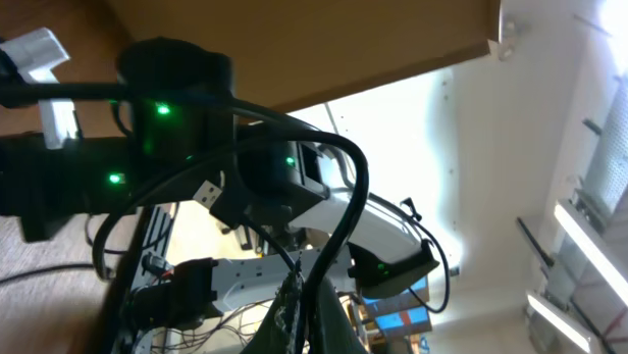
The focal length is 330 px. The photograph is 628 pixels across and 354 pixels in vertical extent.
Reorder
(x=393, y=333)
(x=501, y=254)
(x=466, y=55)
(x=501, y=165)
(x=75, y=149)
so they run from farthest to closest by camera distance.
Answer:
1. (x=501, y=254)
2. (x=501, y=165)
3. (x=393, y=333)
4. (x=466, y=55)
5. (x=75, y=149)

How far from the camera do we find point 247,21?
2.383 ft

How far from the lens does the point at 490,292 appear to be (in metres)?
4.739

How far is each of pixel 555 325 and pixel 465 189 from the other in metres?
2.113

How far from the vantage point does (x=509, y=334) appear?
15.669 feet

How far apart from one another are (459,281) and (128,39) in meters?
4.840

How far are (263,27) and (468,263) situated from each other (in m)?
4.391

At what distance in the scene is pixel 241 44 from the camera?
759 mm

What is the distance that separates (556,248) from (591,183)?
1.240 m

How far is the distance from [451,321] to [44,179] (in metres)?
5.724

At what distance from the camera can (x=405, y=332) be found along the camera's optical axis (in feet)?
7.326

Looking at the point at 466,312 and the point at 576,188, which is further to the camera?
the point at 466,312

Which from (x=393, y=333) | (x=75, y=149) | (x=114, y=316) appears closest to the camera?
(x=75, y=149)

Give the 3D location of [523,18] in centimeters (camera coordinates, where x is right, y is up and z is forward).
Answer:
(151.7, 114.5, 236.9)

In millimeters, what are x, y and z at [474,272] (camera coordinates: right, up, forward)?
(2155, -1287, 4425)

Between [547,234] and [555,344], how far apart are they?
1662mm

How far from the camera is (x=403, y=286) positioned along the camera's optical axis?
429 mm

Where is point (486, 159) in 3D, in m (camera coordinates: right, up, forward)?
(1.684, 0.169, 3.213)

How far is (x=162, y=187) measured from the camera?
24.0 cm

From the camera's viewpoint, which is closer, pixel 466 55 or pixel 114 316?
pixel 114 316

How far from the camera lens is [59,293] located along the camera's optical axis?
0.418 meters

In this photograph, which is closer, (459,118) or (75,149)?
(75,149)

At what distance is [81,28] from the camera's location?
1.936 ft
